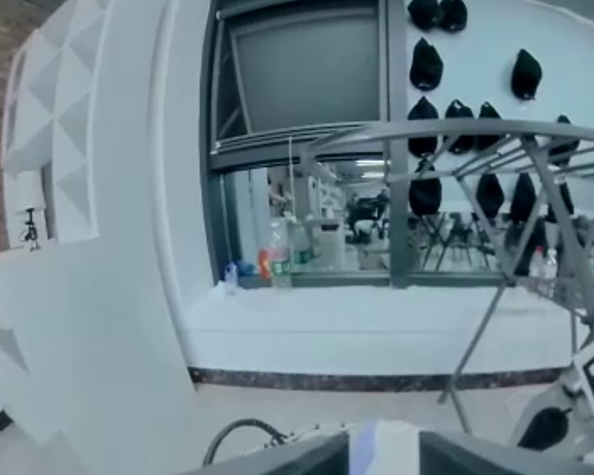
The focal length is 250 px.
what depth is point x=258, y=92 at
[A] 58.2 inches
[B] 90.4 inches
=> [A]
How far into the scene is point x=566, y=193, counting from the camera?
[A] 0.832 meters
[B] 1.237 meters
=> [A]
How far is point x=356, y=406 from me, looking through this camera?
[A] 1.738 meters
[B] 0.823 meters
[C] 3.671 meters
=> [B]
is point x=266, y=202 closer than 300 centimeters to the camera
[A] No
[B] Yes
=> [B]
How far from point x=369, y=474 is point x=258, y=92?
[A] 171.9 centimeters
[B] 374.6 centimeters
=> [A]
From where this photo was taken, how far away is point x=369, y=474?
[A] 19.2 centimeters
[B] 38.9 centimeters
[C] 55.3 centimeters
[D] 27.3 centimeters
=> [D]
